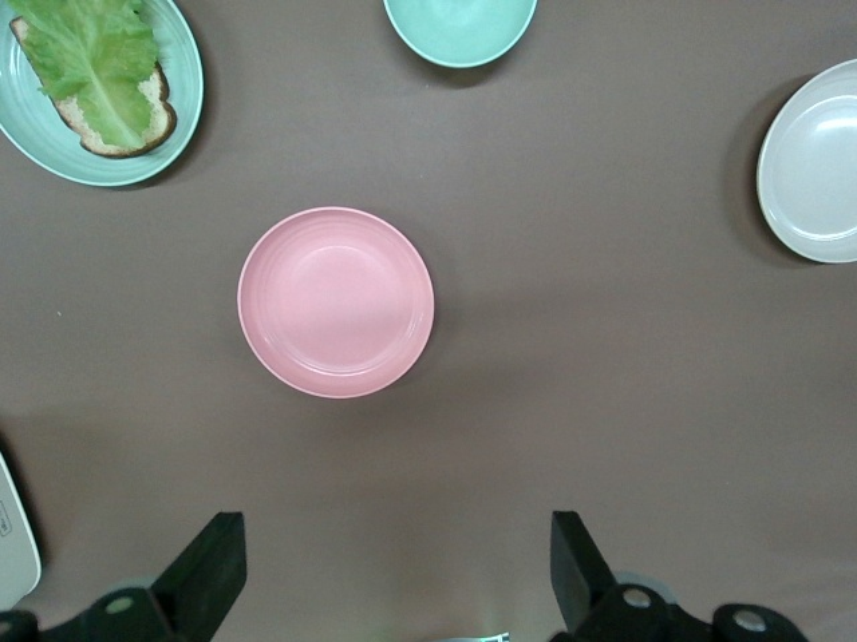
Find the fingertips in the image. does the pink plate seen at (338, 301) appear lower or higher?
Higher
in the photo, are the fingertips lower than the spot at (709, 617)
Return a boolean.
False
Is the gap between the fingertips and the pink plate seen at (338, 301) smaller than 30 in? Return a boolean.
True
